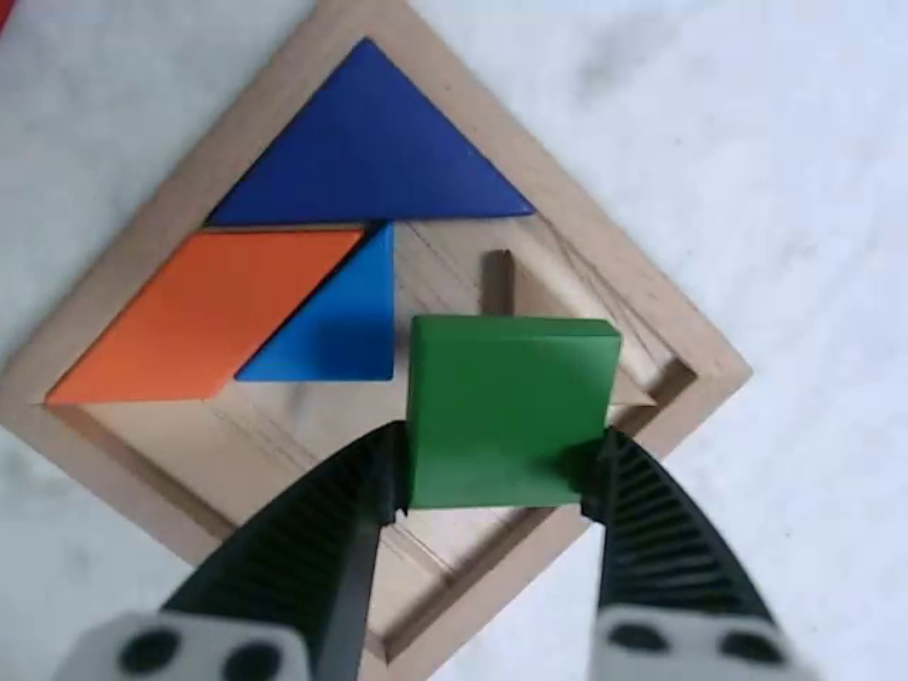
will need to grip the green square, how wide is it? 0.04 m
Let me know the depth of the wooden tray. 0.15 m
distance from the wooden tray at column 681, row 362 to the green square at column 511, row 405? 0.06 m
